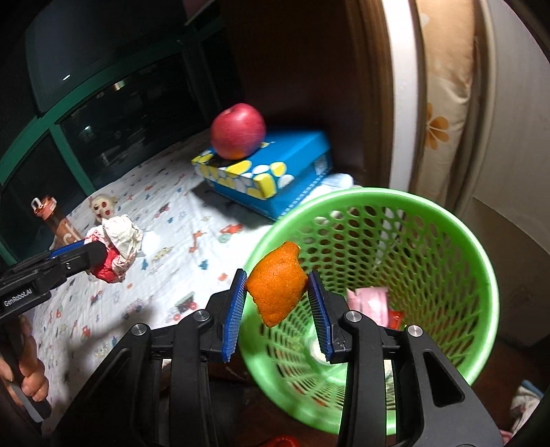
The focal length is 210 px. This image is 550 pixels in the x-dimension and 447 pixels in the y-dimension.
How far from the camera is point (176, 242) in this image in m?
0.359

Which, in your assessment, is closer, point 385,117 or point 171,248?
point 385,117

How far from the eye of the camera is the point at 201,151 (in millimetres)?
661

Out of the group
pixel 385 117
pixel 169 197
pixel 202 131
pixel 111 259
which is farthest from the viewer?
pixel 202 131

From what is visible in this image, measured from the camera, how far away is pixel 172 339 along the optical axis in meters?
0.064

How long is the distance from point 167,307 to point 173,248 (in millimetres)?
124

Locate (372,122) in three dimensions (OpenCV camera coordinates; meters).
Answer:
(0.141, -0.146, 0.265)

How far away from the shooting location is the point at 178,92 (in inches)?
26.97

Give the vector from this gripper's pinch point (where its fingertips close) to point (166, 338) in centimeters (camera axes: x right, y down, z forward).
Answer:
(-4.3, 0.8, -6.5)

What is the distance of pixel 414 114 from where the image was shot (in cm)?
42.8

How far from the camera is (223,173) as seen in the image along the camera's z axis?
315 millimetres

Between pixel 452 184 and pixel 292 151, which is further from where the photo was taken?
pixel 452 184

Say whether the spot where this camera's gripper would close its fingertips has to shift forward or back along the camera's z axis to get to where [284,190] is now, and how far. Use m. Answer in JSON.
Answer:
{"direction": "forward", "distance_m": 0.169}

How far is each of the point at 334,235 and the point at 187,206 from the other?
1.026 feet

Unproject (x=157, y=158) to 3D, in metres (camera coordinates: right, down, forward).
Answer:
(-0.473, -0.253, 0.719)

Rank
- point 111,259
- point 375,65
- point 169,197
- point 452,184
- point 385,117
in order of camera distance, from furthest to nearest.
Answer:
point 452,184, point 169,197, point 385,117, point 375,65, point 111,259

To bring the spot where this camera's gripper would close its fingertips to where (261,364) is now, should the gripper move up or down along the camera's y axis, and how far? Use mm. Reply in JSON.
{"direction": "down", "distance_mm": 76}

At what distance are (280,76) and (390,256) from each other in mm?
357

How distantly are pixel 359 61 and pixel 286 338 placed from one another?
0.376 m

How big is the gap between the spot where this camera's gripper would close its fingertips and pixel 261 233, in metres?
0.185

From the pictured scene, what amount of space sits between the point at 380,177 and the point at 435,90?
0.307 meters

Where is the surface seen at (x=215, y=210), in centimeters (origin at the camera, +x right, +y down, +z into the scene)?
(-11.9, -2.3, 39.5)

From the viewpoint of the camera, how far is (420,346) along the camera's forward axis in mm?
54

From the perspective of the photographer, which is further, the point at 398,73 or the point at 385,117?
the point at 398,73

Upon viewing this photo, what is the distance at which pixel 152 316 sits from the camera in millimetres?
251

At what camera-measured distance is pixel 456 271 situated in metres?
0.183

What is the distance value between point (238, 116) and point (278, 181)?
0.381 ft
